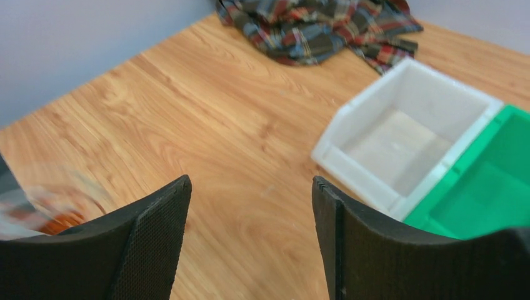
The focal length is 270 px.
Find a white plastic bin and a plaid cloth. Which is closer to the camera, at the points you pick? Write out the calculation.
White plastic bin: at (400, 132), depth ~ 37.2 cm
Plaid cloth: at (299, 30), depth ~ 48.9 cm
Comparison: 37.2 < 48.9
Closer: white plastic bin
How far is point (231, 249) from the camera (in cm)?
29.3
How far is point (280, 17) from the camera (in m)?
0.507
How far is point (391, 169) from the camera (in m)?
0.339
